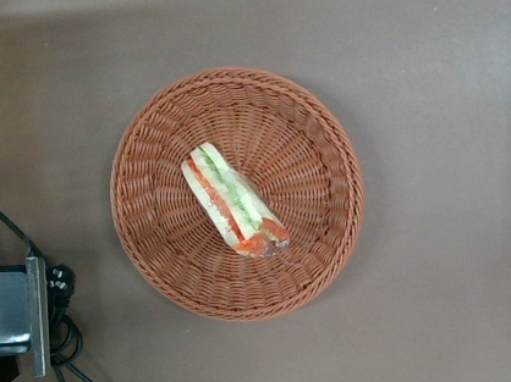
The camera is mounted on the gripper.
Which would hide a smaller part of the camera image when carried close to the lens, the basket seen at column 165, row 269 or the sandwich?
The sandwich
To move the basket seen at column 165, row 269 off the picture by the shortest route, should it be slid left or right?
Left
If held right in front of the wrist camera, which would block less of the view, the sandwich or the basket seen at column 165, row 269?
The sandwich
